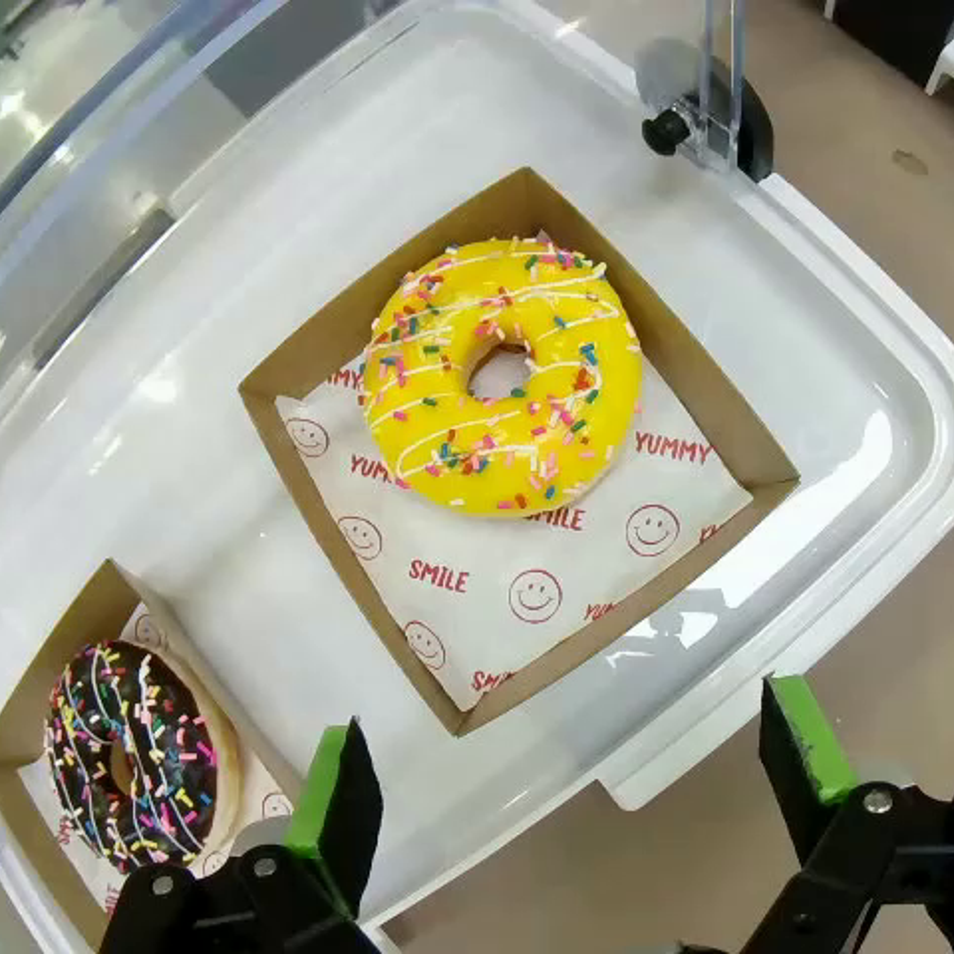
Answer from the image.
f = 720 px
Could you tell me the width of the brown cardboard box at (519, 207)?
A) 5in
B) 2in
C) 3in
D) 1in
A
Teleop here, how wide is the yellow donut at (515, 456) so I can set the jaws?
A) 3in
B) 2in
A
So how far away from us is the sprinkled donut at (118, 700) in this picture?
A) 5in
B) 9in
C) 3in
B
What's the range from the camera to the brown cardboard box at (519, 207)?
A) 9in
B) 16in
A
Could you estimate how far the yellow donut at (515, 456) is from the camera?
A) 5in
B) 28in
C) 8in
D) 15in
C
